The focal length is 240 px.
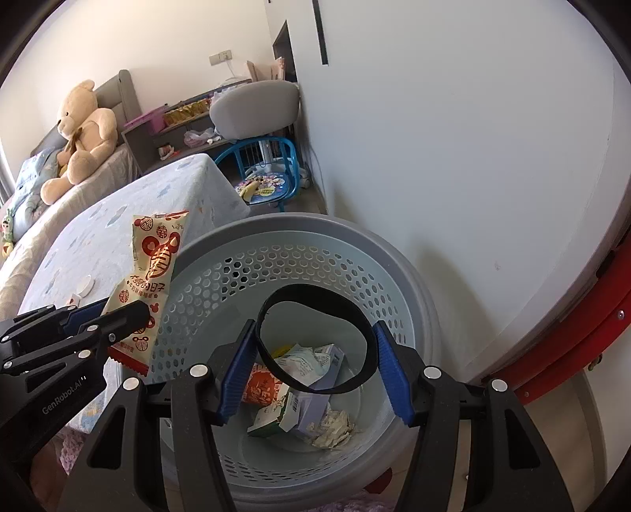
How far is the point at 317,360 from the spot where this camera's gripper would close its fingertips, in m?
0.214

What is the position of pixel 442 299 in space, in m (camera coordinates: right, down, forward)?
(0.142, 0.041, 0.244)

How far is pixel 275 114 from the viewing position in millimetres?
804

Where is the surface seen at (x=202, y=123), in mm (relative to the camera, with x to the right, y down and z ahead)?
(-741, -923, 1267)

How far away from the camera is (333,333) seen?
0.344 metres

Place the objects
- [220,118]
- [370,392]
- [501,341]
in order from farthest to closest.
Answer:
[220,118], [370,392], [501,341]

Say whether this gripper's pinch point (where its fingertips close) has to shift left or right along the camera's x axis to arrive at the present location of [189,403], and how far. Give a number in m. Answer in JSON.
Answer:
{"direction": "left", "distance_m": 0.039}

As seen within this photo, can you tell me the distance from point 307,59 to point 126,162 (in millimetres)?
1356

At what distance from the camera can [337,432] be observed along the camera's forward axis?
0.268 meters

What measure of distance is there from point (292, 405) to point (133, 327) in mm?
218

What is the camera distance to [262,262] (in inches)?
10.92

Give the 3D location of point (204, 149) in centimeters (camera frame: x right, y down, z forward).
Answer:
(-60.4, -62.0, 110.9)

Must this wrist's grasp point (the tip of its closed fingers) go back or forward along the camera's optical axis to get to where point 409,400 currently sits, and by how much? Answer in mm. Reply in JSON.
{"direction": "back", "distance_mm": 64}

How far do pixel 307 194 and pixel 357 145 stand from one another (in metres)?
0.748

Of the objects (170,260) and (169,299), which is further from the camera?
(169,299)

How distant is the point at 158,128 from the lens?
123.4 centimetres

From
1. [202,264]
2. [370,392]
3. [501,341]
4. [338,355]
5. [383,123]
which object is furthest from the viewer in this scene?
[338,355]

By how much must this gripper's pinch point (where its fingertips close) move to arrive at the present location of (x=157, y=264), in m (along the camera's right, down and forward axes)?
(-0.109, -0.036, 0.010)

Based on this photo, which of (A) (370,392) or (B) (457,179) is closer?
(B) (457,179)

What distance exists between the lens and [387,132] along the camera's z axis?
26.9 centimetres

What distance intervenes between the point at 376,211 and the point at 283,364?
286 millimetres

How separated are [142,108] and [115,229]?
177.3 cm

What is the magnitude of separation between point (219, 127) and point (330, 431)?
1023mm

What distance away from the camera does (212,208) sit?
496 mm

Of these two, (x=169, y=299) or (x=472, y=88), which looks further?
(x=169, y=299)

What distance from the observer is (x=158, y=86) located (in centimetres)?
119.2

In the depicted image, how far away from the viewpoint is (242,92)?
676 millimetres
